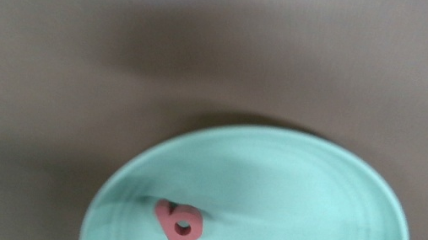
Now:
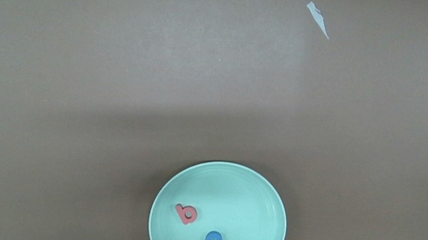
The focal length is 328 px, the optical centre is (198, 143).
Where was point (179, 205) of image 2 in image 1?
[164, 204]
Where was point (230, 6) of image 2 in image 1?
out of view
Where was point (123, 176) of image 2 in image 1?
[35, 106]
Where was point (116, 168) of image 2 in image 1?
[15, 82]
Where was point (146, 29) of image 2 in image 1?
out of view
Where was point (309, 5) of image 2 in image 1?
out of view
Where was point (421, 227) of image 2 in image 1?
out of view
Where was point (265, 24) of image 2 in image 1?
out of view
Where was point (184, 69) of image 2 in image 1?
out of view
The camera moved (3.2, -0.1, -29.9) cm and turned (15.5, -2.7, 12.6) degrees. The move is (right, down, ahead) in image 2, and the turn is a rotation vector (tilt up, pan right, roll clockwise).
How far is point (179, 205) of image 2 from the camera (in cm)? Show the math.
In image 1: (164, 204)
Lens distortion: small
Without the rotation = (164, 204) rotated by (-15.5, 2.7, -12.6) degrees = (203, 307)
Parallax in y = 307 - 205 = 102 px
Pixels from centre = 307 - 143 = 164 px
Depth = (focal length * move down - pixels from centre * move ahead) / parallax = (328 * (-0.1) - 164 * (-29.9)) / 102 = (-32.8 - (-4903.6)) / 102 = 4870.8 / 102 = 47.8 cm
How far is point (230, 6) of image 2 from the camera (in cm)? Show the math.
In image 1: out of view, so can't triangulate
Estimated depth ~ 43.2 cm
